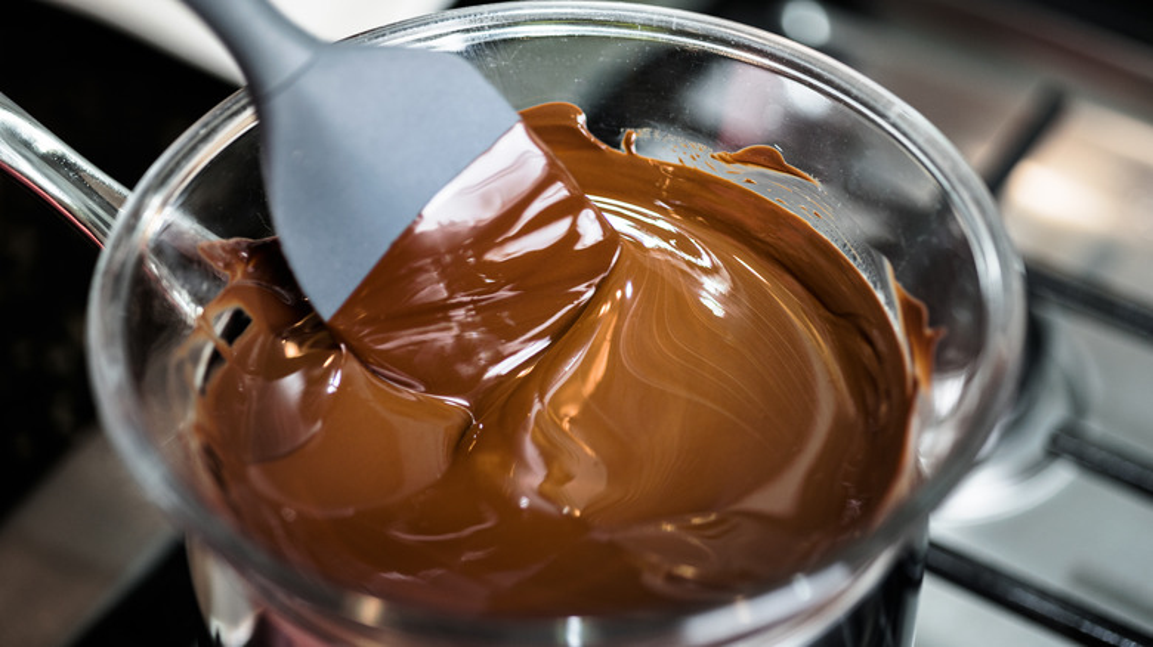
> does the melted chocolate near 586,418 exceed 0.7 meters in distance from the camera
no
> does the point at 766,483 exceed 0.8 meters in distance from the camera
no
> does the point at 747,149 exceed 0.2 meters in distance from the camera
yes
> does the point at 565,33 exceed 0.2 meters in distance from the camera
yes
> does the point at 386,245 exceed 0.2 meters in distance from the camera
yes
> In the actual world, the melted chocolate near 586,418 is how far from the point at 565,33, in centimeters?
9 centimeters
